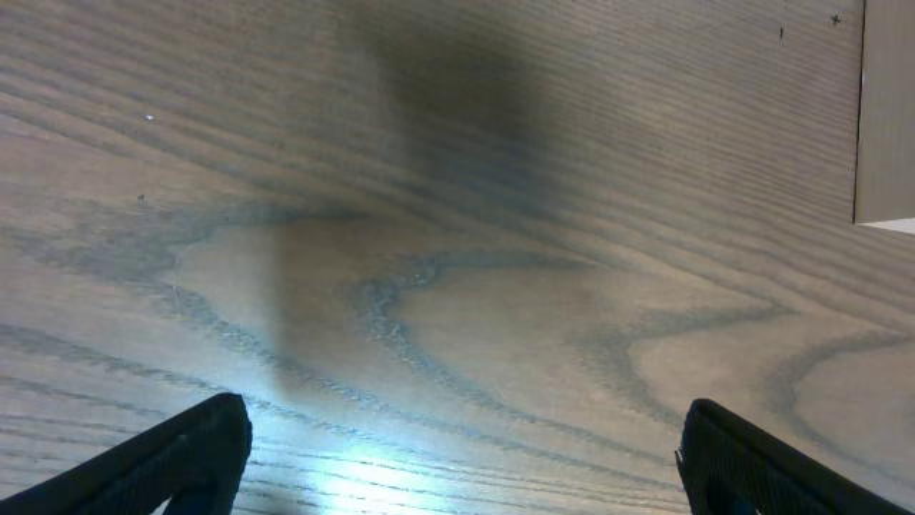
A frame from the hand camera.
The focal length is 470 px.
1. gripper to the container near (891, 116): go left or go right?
right
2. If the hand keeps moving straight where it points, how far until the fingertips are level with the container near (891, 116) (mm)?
~171 mm
